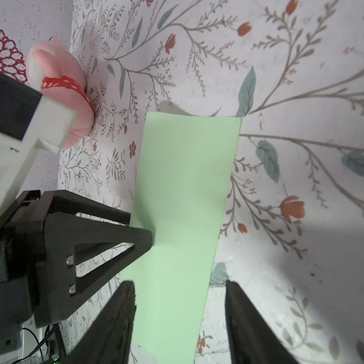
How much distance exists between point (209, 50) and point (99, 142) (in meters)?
0.22

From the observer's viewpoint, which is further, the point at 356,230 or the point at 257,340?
the point at 356,230

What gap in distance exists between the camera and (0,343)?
11.0 cm

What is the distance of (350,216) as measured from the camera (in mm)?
85

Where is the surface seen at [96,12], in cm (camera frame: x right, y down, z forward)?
(-14.7, -27.4, 34.3)

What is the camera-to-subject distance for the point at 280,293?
10.5 cm

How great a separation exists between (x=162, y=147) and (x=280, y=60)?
101 mm

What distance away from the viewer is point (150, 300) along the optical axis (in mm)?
190

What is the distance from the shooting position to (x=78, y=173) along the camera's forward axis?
15.28 inches

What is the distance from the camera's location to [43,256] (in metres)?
0.13

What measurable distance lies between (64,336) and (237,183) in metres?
0.49

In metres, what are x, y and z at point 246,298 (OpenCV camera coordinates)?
(0.026, 0.043, 0.082)

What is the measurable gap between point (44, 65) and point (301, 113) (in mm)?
349

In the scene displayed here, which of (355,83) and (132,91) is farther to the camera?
(132,91)

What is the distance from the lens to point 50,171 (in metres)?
0.58

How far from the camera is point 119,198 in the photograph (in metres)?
0.25

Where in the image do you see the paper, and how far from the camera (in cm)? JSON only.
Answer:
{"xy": [183, 204], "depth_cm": 15.9}

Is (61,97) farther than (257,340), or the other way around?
(61,97)
